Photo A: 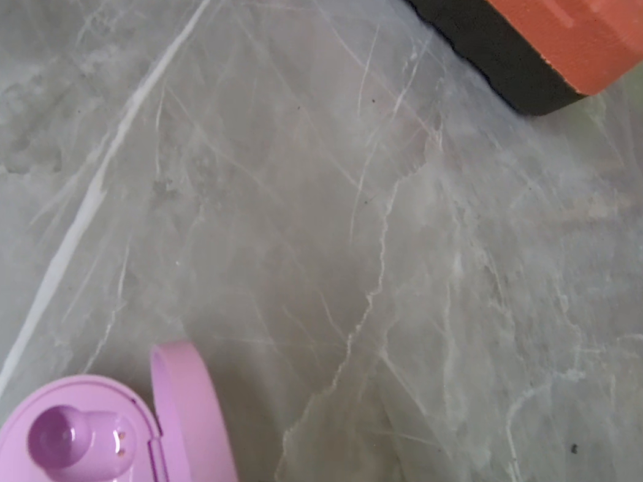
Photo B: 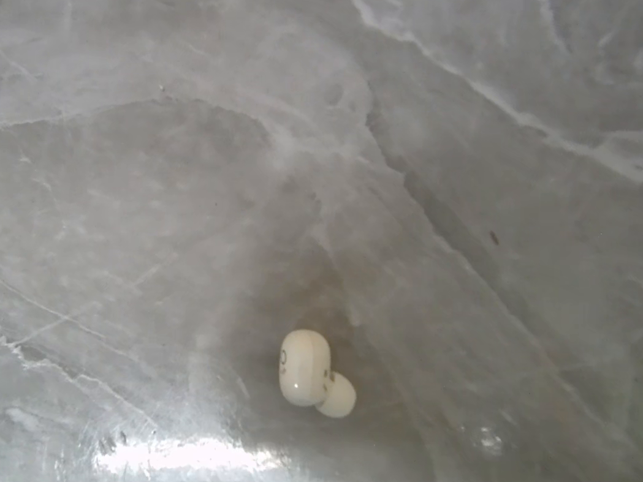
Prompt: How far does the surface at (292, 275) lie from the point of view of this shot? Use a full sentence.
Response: From where the picture was taken, the surface at (292, 275) is about 13.5 cm away.

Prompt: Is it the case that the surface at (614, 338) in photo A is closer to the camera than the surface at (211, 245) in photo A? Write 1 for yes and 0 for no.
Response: 0

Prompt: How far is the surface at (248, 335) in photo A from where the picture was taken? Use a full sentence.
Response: The estimated depth of the surface at (248, 335) in photo A from the camera is 14.0 cm.

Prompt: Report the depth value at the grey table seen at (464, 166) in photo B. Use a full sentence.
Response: Judging by eye, the grey table seen at (464, 166) in photo B is 13.5 cm from the camera.

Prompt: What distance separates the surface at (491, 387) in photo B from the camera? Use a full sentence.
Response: Seen from the camera, the surface at (491, 387) in photo B lies at a depth of 13.3 cm.

